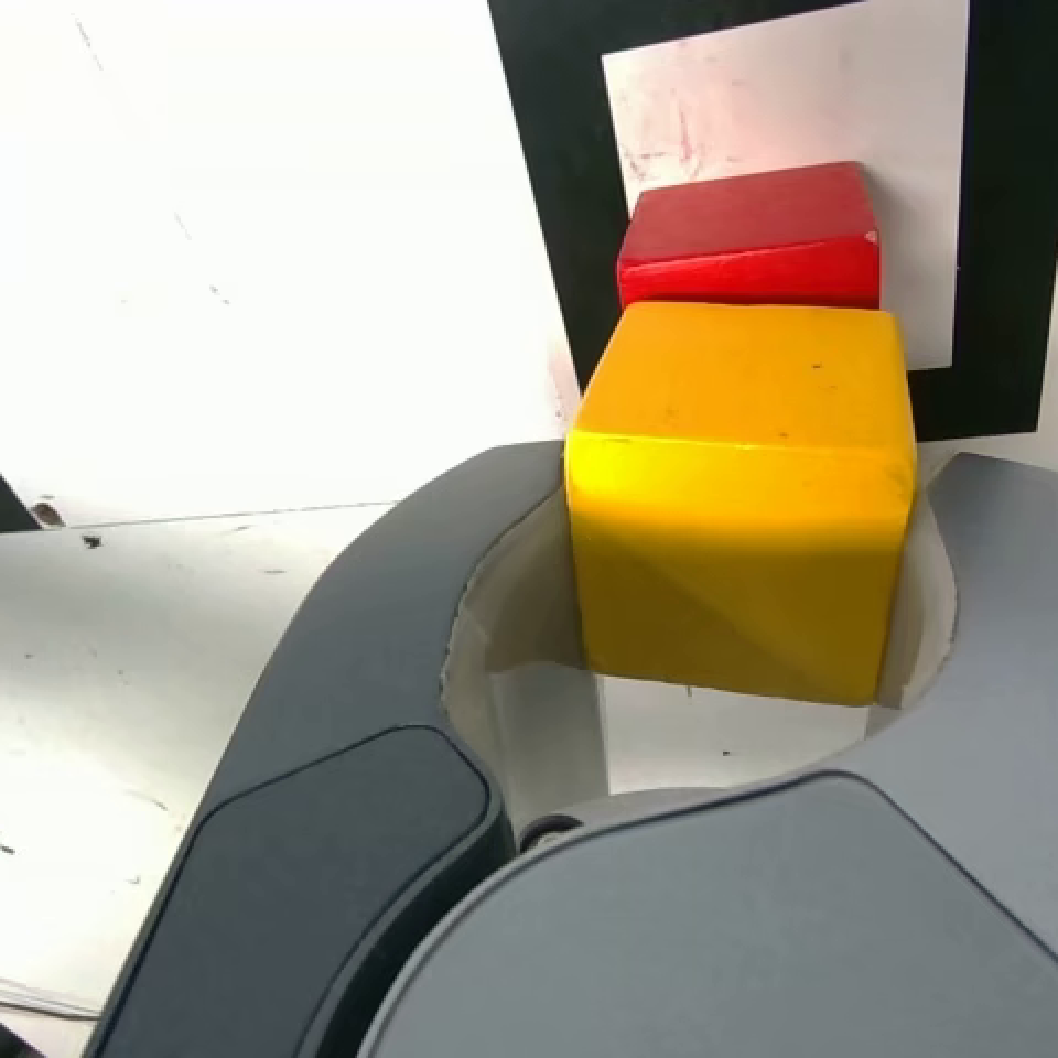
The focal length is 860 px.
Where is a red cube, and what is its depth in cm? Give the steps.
Position in the image: (790, 236)
Edge pixels: (627, 235), (878, 235)
Size in the image = 878 - 627 = 251 px
True size: about 4.0 cm
Depth = focal length * true size / size in the image = 860 * 4.0 / 251 = 13.7 cm
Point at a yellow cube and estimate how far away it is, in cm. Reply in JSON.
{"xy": [739, 446], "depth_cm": 9.7}
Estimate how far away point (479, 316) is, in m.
0.187
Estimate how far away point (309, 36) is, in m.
0.157
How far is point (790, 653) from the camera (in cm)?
10.8
